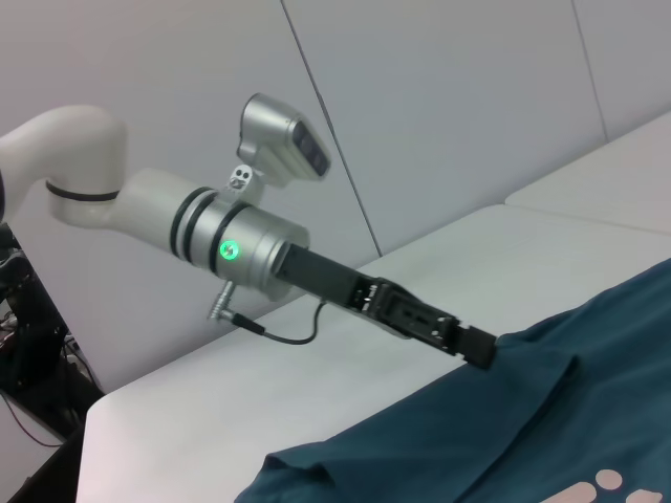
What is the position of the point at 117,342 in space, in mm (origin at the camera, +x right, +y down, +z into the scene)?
(-279, 110, 797)

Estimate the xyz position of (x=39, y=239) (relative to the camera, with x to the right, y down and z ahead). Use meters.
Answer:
(-0.349, -0.017, 0.740)

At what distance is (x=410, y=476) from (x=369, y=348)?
0.22 metres

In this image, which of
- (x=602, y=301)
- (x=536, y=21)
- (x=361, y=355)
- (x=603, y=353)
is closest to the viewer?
(x=603, y=353)

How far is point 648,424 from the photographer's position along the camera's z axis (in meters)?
0.38

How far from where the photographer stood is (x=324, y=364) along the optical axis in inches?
24.96

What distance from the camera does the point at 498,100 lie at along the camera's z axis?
868 mm

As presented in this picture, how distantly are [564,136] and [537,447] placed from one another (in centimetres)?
62.0

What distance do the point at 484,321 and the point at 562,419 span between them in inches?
6.96

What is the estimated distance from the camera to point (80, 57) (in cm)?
70.1

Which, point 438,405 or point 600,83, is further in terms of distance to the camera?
point 600,83

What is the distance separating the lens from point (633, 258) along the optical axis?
0.58 metres

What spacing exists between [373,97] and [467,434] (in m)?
0.51

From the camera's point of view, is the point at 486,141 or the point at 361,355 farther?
the point at 486,141

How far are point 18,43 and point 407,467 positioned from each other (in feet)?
1.94

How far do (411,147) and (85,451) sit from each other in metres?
0.53

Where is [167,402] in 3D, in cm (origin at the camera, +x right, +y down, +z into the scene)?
(-19.0, 16.3, 69.7)

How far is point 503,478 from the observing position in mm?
387

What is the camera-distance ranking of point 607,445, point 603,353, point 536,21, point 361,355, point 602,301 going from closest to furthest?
point 607,445 → point 603,353 → point 602,301 → point 361,355 → point 536,21

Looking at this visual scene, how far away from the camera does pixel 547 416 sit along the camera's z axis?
422mm

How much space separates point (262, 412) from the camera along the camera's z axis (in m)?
0.59

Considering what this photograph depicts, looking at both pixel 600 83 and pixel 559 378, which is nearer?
pixel 559 378

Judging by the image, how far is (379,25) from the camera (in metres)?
0.80
